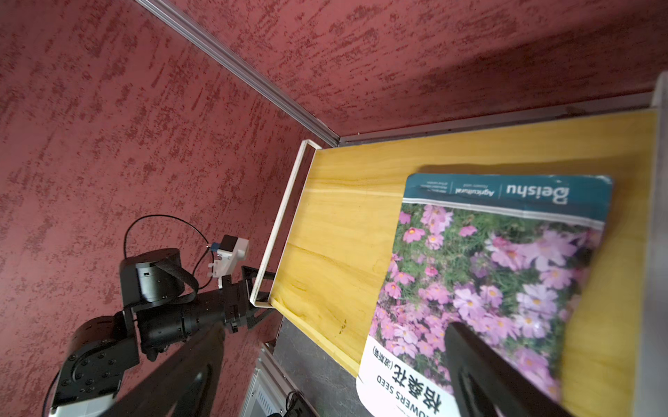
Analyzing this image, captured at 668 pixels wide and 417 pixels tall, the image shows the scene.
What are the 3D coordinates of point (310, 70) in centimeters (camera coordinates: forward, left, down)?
(58.8, 5.0, -31.4)

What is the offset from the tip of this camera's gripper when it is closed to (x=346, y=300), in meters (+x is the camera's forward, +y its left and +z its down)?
(0.118, -0.014, 0.031)

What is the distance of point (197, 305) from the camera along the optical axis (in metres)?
0.35

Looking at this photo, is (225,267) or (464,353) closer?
(464,353)

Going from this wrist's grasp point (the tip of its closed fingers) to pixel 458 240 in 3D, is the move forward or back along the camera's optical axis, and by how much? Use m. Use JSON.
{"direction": "forward", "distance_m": 0.060}

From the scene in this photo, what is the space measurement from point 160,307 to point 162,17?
23.08 inches

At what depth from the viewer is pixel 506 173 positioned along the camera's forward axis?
0.509 ft

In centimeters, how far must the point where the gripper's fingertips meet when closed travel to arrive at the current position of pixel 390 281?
9.9

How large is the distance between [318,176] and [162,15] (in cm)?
56.0

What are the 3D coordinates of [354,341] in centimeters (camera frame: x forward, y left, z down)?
(19.5, -2.0, 10.7)

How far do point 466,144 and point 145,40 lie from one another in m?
0.69

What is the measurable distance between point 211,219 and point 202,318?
0.36 m

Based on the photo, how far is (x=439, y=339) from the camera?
0.483 feet

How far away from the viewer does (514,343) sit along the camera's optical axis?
12.2 centimetres

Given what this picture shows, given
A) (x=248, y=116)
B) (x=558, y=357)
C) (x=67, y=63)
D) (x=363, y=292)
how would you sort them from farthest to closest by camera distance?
(x=248, y=116) > (x=67, y=63) > (x=363, y=292) > (x=558, y=357)

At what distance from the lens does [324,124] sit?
83.9 cm

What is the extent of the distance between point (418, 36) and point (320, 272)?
0.41 m

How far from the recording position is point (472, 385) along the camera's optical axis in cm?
7.7

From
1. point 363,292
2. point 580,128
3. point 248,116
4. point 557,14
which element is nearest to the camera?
point 580,128

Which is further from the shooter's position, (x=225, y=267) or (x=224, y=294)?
(x=225, y=267)

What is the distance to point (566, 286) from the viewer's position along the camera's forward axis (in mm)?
114

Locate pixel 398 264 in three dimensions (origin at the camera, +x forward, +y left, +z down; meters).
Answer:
(0.182, -0.053, 0.044)

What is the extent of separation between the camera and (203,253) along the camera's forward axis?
643mm

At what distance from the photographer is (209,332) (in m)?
0.09

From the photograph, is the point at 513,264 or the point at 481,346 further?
the point at 513,264

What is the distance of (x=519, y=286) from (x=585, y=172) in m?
0.07

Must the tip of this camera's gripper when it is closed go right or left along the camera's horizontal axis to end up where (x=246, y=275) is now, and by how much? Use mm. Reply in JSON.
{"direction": "left", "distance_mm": 128}
